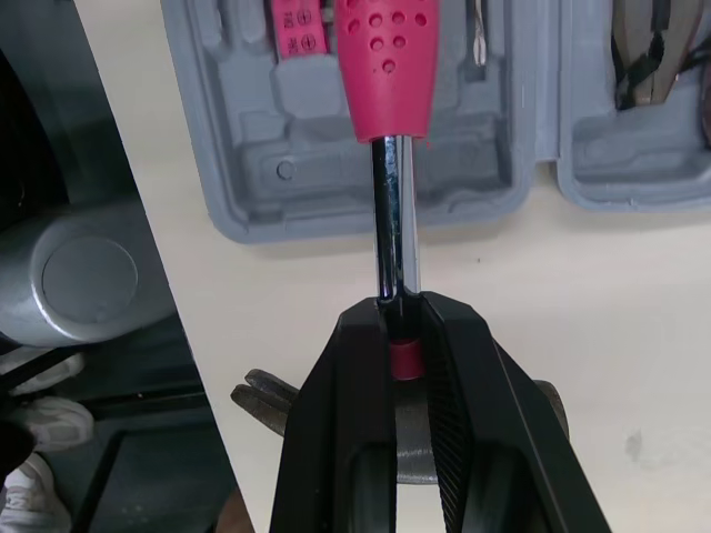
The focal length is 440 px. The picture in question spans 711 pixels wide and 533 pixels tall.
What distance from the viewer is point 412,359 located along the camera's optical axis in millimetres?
96

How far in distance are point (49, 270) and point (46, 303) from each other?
2.0cm

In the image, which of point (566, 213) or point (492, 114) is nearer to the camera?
point (492, 114)

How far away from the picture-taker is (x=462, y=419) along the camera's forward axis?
0.201 ft

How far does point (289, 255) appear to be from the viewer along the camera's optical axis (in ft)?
0.629

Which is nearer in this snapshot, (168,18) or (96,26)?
(168,18)

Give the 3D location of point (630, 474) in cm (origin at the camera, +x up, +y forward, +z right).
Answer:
(-10.2, 21.9, 13.7)

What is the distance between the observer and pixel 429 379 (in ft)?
0.282

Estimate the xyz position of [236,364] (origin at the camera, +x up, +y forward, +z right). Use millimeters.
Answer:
(-45, 214, -61)

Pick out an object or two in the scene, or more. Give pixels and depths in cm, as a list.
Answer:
- hammer (387, 68): 9.0 cm

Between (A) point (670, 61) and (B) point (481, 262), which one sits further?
(B) point (481, 262)

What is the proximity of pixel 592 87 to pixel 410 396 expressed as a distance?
0.413 feet

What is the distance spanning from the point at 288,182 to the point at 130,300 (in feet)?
0.589

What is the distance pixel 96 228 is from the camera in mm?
277

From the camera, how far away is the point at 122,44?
0.550 feet

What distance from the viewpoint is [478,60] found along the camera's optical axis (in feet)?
0.481

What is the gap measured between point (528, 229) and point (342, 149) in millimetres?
83

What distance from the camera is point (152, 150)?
181 mm
